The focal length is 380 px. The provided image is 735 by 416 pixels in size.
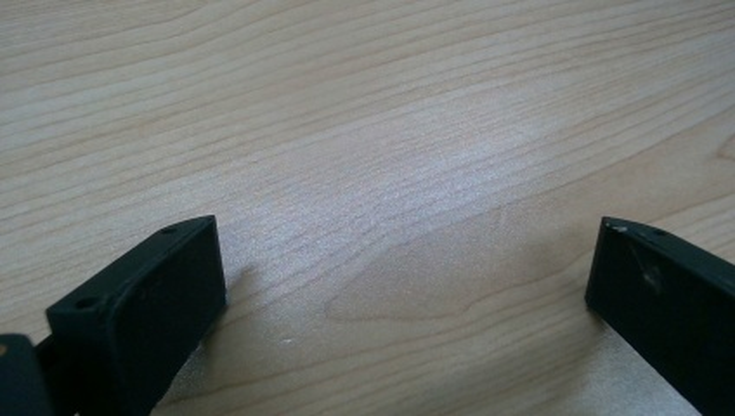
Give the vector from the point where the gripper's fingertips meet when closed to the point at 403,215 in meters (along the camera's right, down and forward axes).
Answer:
(0.001, -0.005, 0.000)

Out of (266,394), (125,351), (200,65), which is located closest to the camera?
(125,351)

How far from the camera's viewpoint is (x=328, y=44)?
144 millimetres

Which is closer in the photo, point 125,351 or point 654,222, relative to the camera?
point 125,351

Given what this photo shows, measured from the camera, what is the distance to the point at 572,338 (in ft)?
0.327

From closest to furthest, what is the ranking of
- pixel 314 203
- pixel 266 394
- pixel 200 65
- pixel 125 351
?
pixel 125 351 → pixel 266 394 → pixel 314 203 → pixel 200 65

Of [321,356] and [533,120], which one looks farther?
[533,120]

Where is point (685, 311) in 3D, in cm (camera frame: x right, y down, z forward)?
(5.4, 1.8, 6.4)

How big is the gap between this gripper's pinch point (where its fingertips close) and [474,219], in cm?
2.3

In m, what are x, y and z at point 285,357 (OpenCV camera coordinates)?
(-0.021, 0.038, 0.096)

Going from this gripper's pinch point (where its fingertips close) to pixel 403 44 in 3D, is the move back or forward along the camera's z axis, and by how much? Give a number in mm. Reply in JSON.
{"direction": "forward", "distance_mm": 32}

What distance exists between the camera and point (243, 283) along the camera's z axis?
104 mm

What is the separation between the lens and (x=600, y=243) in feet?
0.268

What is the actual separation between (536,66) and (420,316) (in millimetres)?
105

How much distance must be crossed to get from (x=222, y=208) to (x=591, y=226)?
0.112 meters

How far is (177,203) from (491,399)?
4.05 inches

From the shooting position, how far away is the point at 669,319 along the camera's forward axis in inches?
2.64

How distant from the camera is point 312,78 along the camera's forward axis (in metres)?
0.136

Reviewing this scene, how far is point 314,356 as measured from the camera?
0.096 meters

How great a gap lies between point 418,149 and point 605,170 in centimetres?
6.2

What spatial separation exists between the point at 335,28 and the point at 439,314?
0.115 m

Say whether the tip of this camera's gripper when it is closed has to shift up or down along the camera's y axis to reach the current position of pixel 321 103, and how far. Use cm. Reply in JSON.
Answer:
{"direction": "up", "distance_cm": 4.4}

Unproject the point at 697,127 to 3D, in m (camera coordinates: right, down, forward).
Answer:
(0.116, -0.029, 0.131)

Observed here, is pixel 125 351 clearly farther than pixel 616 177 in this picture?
No

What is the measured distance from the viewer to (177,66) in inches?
5.40

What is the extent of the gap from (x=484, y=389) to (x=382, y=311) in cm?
3.2

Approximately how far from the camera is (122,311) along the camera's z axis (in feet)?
0.193
